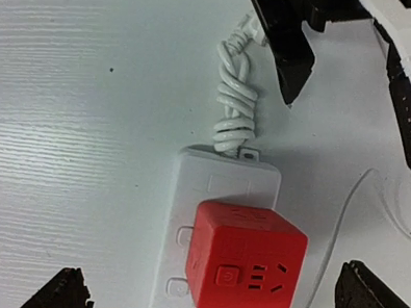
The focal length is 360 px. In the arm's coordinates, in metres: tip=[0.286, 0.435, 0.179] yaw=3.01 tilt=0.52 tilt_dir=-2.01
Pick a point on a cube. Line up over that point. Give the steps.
Cube: pixel (247, 261)
Spot straight below the gripper: (172, 190)
Gap right in the picture ~ 0.038 m
Gap up in the picture ~ -0.032 m
Picture right, in the arm's axes = (cos(yaw), sin(yaw)) = (cos(3.01), sin(3.01)) = (-0.991, 0.131)
Picture up, in the arm's axes = (-sin(yaw), cos(yaw)) = (-0.131, -0.991)
Move = gap right * picture right + gap up * picture up = 0.038 * (-0.991, 0.131) + (-0.032) * (-0.131, -0.991) = (-0.033, 0.037) m
New position = tip + move = (0.286, 0.435) + (-0.033, 0.037) = (0.253, 0.472) m
Distance to move = sqrt((-0.033)**2 + 0.037**2) = 0.050 m
Already lined up (within 0.02 m)? 0.050 >= 0.02, so no
